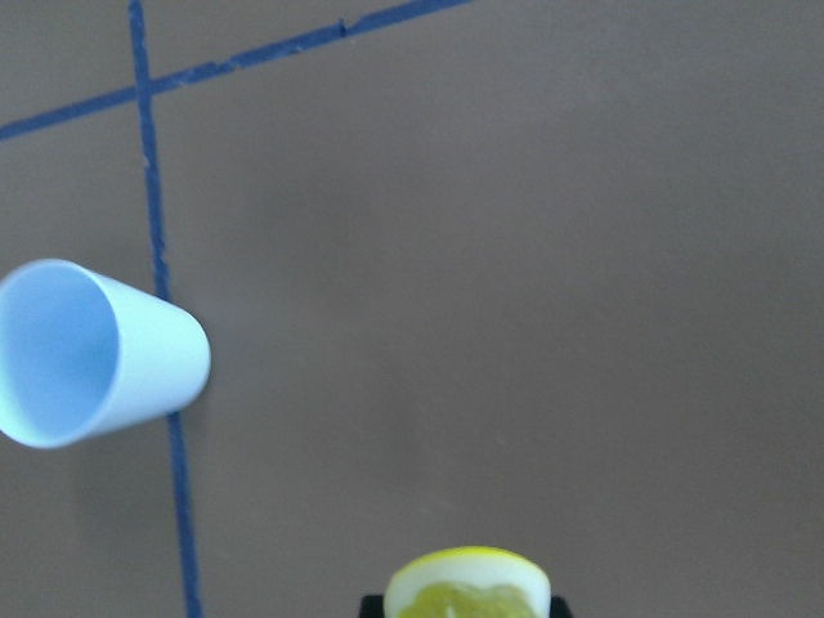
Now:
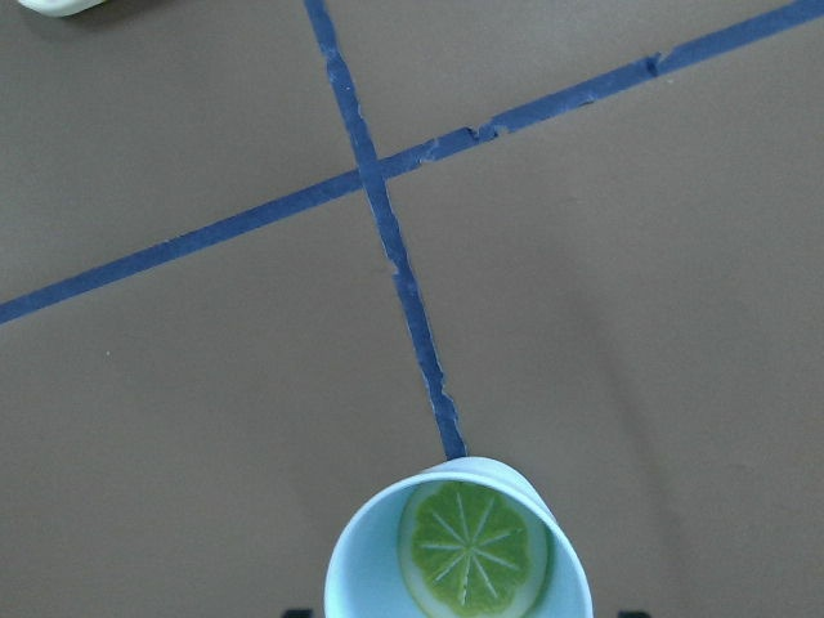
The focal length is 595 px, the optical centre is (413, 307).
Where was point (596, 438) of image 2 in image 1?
[258, 302]
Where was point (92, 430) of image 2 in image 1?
out of view
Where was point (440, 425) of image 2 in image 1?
[156, 283]
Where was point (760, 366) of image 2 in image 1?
[377, 260]
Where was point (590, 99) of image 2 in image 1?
[299, 49]
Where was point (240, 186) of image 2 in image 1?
[54, 90]
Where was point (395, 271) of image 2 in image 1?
[147, 164]
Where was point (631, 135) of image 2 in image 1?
[322, 79]
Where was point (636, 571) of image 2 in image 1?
[267, 404]
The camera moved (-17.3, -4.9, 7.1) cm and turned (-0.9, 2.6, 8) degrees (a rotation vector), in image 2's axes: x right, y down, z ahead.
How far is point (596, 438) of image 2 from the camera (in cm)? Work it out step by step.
Same point in image 1: (258, 302)
Lens distortion: small
Without the rotation = (258, 302) rotated by (0.9, -2.6, -8) degrees = (229, 316)
Shift in x = 229 - 596 = -367 px
Pixels from centre = 229 - 413 = -184 px
Depth = (focal length × move right - pixels from centre × move ahead) / shift = (595 × (-17.3) - (-184) × 7.1) / (-367) = (-10293.5 - (-1306.4)) / (-367) = -8987.1 / (-367) = 24.5 cm
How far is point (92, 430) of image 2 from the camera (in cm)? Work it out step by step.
Same point in image 1: out of view, so can't triangulate
Depth ≈ 28.9 cm
